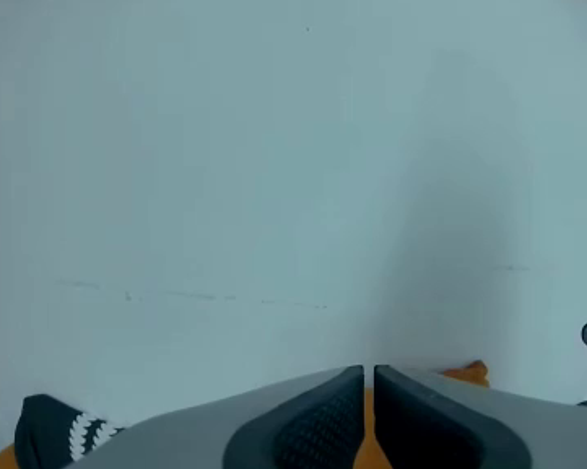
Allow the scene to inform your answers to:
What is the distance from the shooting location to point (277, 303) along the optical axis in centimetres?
38.2

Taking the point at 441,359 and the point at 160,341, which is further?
the point at 160,341

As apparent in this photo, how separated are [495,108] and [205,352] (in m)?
0.69

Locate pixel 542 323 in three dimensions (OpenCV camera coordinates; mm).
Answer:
(501, 188, 320)

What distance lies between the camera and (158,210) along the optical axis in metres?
0.41

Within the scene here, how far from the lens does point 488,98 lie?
343 millimetres

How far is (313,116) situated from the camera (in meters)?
0.38

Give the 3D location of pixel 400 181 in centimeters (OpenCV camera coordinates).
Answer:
(16.7, -8.7, 36.2)

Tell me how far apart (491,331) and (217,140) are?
591 millimetres

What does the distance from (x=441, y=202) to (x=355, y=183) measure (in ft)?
0.49

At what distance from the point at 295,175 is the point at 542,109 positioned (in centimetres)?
55.3

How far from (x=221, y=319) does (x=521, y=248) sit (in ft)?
1.81

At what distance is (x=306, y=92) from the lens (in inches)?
15.03

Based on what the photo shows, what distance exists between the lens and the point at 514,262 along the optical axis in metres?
0.33

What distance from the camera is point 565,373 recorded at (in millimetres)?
303

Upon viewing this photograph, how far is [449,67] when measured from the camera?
1.159 feet

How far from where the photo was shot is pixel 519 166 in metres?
0.33

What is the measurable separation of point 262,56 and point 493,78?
0.45 m

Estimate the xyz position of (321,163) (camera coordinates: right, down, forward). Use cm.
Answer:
(4.0, -11.0, 37.7)
